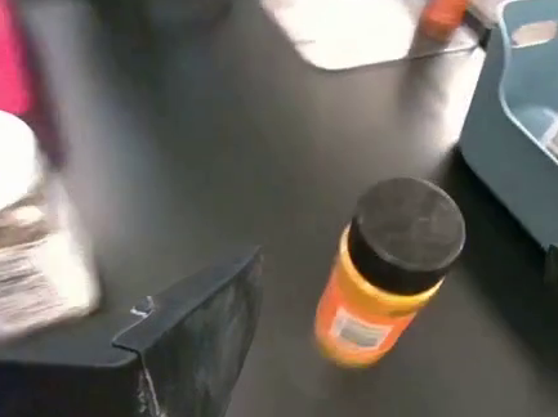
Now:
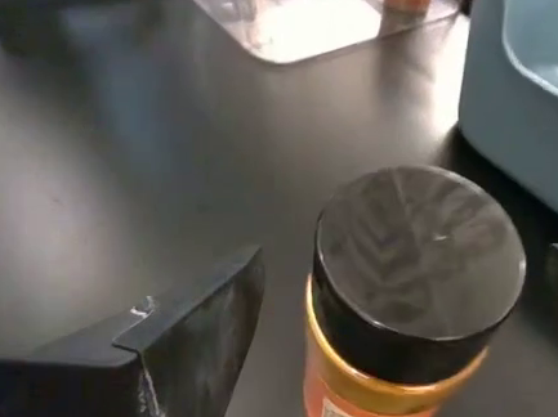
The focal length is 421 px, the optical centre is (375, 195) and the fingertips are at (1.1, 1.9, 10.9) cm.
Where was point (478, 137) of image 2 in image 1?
[472, 157]
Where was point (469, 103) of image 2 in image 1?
[469, 132]
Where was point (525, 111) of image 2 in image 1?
[507, 146]
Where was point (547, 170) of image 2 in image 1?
[517, 193]
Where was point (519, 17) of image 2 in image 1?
[520, 67]
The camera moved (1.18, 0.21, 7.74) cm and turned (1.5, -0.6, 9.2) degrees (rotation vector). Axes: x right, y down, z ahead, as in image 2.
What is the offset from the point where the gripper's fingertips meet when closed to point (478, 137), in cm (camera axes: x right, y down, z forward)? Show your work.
Match in image 1: (472, 157)
Lens distortion: small
With the camera's turn undone = (472, 157) rotated by (-1.5, 0.6, -9.2) degrees = (470, 153)
Shift in y = 153 − 137 = 16 px
Pixels from centre = 153 − 195 = -42 px
Depth = (focal length × move down − pixels from centre × move ahead) / shift = (421 × 0.21 − (-42) × 7.74) / 16 = (88.41 − (-325.08)) / 16 = 413.49 / 16 = 25.8 cm
Right of the camera = (x − centre x) × depth / focal length = (478 − 375) × 25.8 / 421 = 6.3 cm
Down from the camera = (y − centre y) × depth / focal length = (137 − 195) × 25.8 / 421 = -3.6 cm
From the fingertips = (right, down, depth) − fingertips = (6.3, -3.6, 25.8) − (1.1, 1.9, 10.9) = (5.2, -5.5, 14.9) cm
Is that point where the fingertips would close? no
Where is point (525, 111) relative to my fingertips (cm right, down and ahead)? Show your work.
Match in image 1: (507, 146)
Lens distortion: small
With the camera's turn undone = (507, 146) rotated by (-1.5, 0.6, -9.2) degrees = (503, 136)
Shift in y = 136 − 111 = 25 px
Pixels from centre = 136 − 195 = -59 px
Depth = (focal length × move down − pixels from centre × move ahead) / shift = (421 × 0.21 − (-59) × 7.74) / 25 = (88.41 − (-456.66)) / 25 = 545.07 / 25 = 21.8 cm
Right of the camera = (x − centre x) × depth / focal length = (525 − 375) × 21.8 / 421 = 7.8 cm
Down from the camera = (y − centre y) × depth / focal length = (111 − 195) × 21.8 / 421 = -4.3 cm
From the fingertips = (right, down, depth) − fingertips = (7.8, -4.3, 21.8) − (1.1, 1.9, 10.9) = (6.7, -6.2, 10.9) cm
Is that point where the fingertips would close? no
